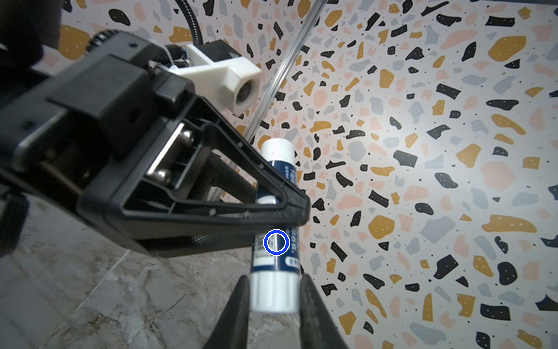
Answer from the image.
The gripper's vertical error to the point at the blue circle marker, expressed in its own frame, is 2 cm up.
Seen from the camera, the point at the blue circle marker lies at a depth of 9 cm.
